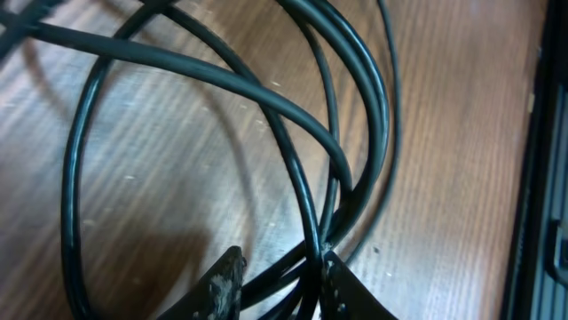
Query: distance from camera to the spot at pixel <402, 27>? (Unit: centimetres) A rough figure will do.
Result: approx. 20 centimetres
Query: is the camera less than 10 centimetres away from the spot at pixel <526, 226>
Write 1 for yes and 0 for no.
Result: 0
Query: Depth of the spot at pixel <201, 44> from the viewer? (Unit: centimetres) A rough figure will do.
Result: approx. 13 centimetres
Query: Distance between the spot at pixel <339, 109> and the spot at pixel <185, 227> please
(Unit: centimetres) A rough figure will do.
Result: approx. 10 centimetres
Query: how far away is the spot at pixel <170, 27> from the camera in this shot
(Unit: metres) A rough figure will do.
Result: approx. 0.12 metres
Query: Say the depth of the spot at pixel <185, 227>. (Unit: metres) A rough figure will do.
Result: approx. 0.12 metres
